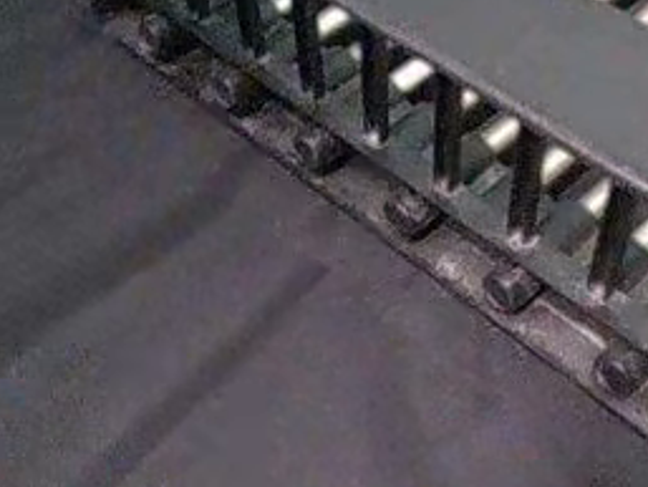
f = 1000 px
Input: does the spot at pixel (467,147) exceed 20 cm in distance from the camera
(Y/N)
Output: Y.
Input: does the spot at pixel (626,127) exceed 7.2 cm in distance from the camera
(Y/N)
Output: Y.
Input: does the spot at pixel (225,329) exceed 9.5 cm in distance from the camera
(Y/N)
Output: Y.
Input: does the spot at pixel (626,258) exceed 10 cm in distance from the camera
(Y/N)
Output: Y.
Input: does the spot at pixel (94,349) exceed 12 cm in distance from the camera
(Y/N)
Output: Y.
